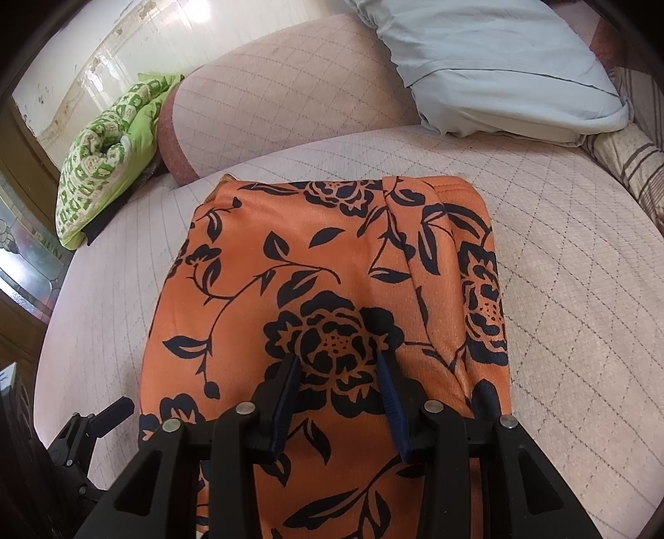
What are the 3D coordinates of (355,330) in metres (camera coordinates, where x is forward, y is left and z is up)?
(0.124, -0.009, -0.019)

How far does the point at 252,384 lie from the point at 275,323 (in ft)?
0.115

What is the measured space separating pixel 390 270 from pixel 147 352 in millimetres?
164

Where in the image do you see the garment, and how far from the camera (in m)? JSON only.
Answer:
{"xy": [332, 269], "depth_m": 0.147}

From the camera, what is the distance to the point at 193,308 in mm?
142

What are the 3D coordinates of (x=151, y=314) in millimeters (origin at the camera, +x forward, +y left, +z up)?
(232, 210, -25)

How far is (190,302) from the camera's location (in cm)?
14.4

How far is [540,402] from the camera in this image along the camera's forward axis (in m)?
0.107

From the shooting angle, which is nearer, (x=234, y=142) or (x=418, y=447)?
(x=418, y=447)

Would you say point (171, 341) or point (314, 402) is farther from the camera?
point (171, 341)

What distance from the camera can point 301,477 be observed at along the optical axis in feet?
0.303

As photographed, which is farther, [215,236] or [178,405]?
[215,236]

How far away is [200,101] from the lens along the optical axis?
1.006 ft

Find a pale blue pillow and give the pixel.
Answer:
[498,62]

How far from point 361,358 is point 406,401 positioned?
0.128 feet

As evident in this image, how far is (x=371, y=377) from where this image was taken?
111 mm

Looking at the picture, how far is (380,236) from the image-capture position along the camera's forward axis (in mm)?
144

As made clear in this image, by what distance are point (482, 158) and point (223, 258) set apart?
277 millimetres

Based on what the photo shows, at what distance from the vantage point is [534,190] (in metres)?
0.181

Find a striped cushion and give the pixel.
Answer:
(622,166)
